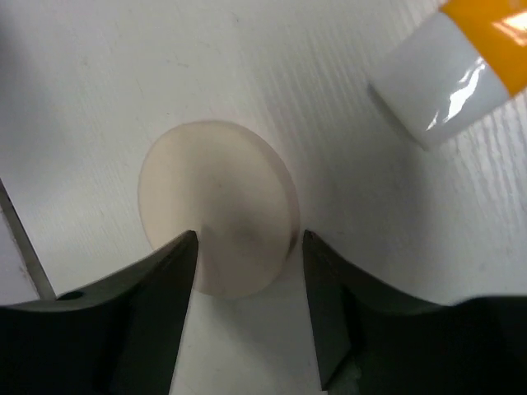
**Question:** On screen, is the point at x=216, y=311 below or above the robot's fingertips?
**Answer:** below

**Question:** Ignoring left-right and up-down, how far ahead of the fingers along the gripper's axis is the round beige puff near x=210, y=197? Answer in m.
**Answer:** around 0.014 meters

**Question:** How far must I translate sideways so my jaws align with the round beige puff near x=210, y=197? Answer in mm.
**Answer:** 18 millimeters to the left

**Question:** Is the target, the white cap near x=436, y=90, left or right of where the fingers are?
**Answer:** right

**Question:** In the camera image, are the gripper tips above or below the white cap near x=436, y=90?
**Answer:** below

